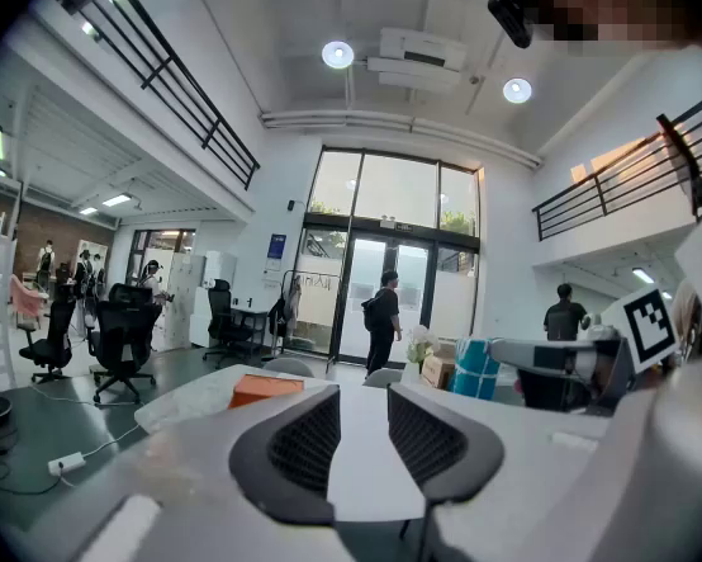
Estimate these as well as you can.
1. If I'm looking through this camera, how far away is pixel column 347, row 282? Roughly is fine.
Approximately 3.35 metres.
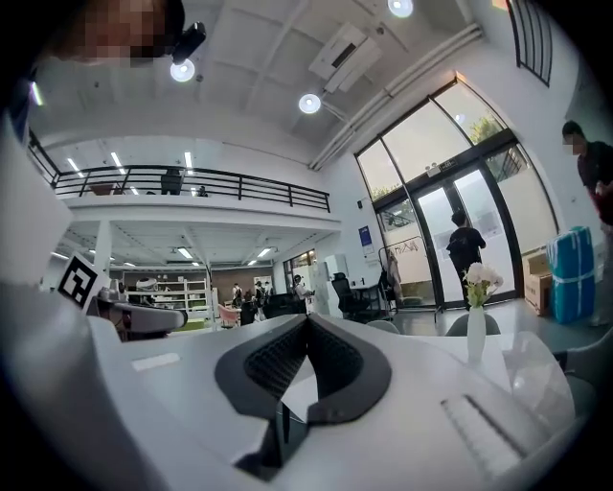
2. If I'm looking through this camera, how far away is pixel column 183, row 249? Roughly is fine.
Approximately 3.05 metres.
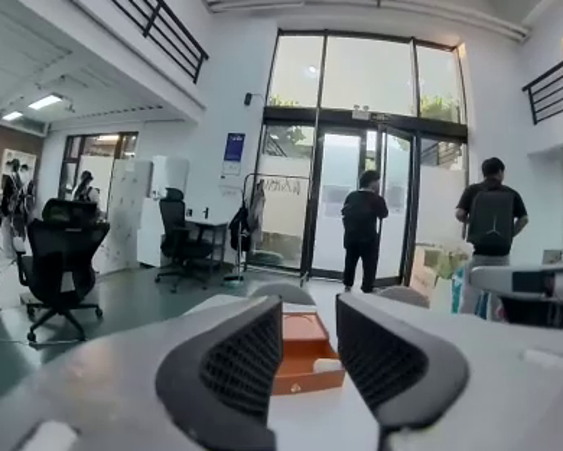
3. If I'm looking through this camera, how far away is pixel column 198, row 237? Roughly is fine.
Approximately 2.87 metres.
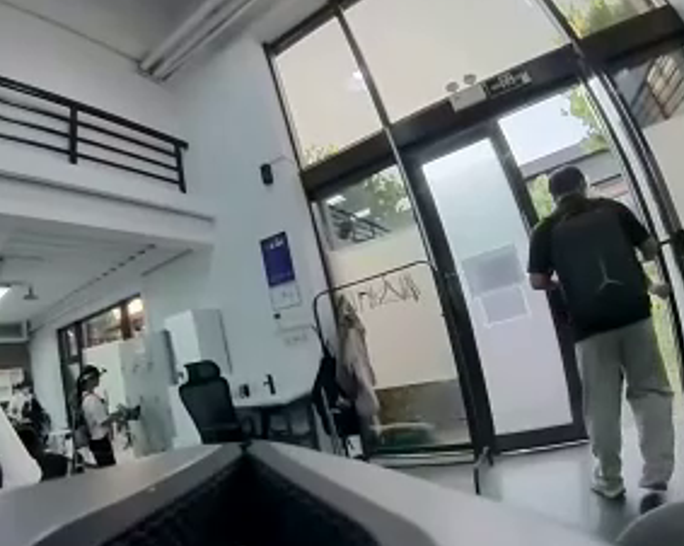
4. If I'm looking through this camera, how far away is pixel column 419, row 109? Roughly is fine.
Approximately 2.82 metres.
